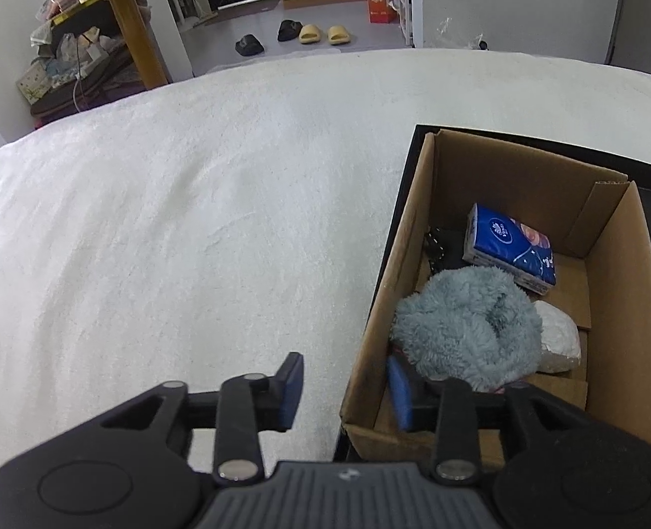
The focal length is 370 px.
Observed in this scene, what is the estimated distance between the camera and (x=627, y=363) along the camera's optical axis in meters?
0.145

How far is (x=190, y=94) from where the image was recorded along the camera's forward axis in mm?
538

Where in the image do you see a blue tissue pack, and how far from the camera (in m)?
(511, 246), 0.220 m

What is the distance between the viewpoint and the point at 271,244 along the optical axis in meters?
0.319

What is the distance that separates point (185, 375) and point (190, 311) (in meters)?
0.056

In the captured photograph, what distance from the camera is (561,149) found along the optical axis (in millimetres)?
291

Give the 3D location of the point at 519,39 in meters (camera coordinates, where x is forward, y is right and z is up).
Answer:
(1.138, 0.757, 0.911)

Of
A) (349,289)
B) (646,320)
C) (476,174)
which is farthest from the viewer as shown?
(349,289)

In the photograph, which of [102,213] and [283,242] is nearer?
[283,242]

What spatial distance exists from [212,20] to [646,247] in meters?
2.946

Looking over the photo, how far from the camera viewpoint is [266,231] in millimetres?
329

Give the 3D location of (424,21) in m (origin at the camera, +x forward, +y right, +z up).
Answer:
(1.152, 0.358, 0.923)

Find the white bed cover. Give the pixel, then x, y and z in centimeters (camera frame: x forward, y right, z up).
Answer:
(177,240), at (34.6, -14.6, 2.4)

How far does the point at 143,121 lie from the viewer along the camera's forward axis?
0.519 meters

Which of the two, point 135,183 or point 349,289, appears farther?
point 135,183

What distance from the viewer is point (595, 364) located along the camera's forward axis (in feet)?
0.610

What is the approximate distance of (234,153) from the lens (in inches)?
16.30

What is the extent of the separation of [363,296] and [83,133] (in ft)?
2.057

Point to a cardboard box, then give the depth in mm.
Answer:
(621,299), 168 mm

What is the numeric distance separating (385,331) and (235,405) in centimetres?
9.9
